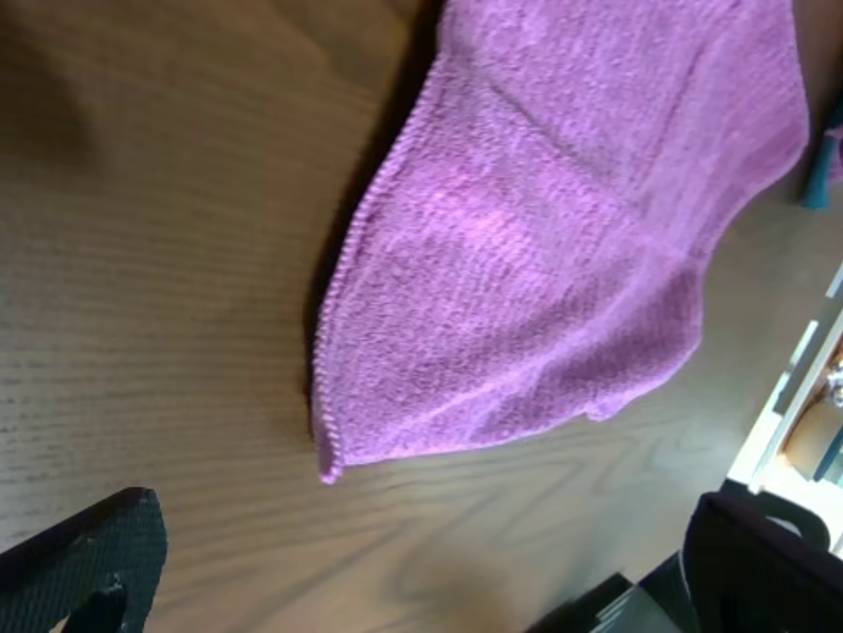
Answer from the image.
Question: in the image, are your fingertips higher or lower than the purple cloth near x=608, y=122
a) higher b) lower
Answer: b

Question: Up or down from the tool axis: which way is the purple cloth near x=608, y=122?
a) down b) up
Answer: b

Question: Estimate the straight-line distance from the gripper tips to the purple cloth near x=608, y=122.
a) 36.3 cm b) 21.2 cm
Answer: b

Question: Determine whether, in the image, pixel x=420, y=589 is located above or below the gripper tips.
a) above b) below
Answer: b

